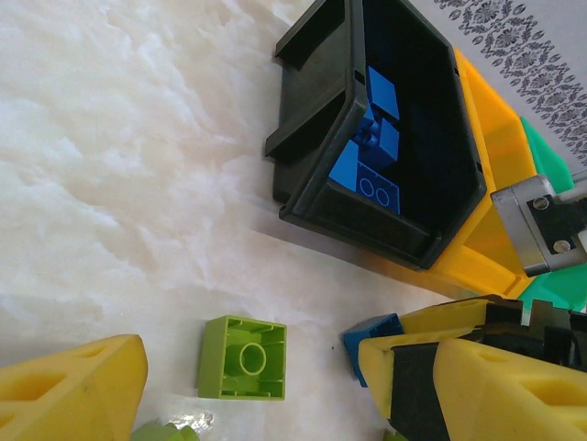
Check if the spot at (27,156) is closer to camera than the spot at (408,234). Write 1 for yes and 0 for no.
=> 1
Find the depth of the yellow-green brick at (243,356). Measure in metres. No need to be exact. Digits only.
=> 0.16
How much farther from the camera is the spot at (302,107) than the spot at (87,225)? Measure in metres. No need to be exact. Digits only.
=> 0.07
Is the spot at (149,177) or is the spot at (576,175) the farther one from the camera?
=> spot at (576,175)
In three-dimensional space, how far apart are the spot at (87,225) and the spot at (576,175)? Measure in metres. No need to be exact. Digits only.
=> 0.96
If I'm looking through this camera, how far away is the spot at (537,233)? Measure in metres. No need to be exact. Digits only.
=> 0.15
